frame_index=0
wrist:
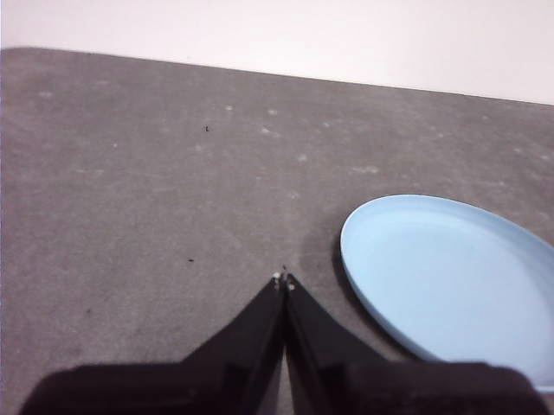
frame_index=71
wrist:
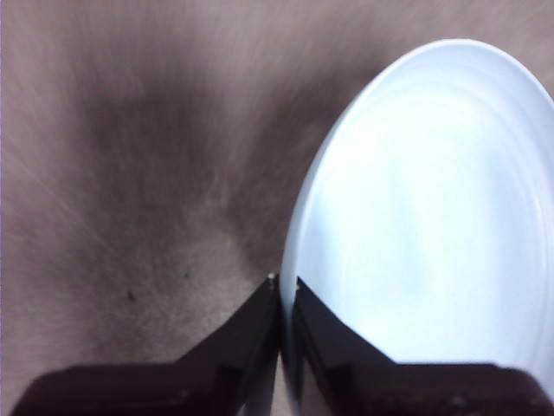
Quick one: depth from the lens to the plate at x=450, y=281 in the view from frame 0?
321 mm
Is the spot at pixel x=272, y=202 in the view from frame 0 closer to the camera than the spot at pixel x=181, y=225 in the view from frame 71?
No
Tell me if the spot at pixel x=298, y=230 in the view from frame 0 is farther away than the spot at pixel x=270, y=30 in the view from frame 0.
No
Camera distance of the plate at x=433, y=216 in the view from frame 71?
199 mm
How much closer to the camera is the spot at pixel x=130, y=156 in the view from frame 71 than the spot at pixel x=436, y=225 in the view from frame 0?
177 mm
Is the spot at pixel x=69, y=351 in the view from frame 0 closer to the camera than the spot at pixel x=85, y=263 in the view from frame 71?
No
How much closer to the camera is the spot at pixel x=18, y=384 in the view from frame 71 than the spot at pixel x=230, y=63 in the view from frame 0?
531 mm
